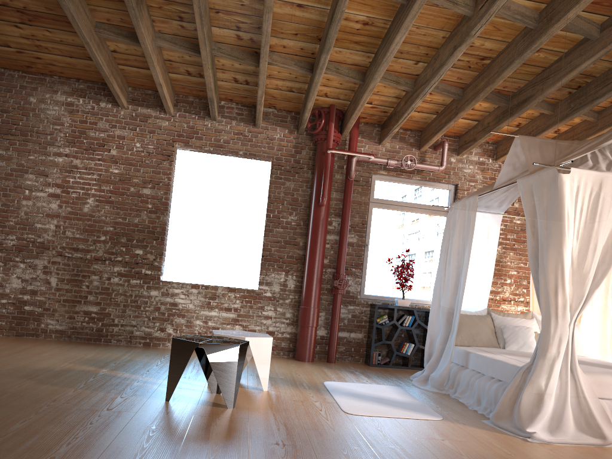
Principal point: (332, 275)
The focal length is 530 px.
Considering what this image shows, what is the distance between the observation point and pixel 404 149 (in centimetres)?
754

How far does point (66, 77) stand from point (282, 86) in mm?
2850

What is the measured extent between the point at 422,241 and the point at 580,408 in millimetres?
3950

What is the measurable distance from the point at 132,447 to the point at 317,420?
1.40m

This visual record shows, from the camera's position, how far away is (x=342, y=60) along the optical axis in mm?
5699

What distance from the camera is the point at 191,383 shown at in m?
4.81

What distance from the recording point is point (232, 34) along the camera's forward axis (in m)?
5.37

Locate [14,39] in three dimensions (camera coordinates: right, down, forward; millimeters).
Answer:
(-3575, -2635, 5903)

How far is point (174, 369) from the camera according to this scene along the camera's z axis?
4.01 meters

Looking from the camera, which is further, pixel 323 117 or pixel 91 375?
pixel 323 117

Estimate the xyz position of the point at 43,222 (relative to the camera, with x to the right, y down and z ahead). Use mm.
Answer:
(-3698, -671, 6742)

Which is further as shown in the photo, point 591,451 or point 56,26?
point 56,26

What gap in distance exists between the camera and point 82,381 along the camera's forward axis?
14.5 feet

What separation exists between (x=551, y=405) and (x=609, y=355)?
8.09 feet

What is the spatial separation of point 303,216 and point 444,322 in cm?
254

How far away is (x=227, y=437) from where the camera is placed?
3.25m

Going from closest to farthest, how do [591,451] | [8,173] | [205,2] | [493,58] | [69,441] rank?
1. [69,441]
2. [591,451]
3. [205,2]
4. [493,58]
5. [8,173]

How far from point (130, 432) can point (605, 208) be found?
12.3ft

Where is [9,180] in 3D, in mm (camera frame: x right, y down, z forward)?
(-4101, -1203, 6685)

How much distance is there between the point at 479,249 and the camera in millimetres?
6338

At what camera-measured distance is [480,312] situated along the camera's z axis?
630cm

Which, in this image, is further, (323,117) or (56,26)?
(323,117)

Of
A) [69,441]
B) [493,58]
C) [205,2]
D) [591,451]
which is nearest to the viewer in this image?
[69,441]
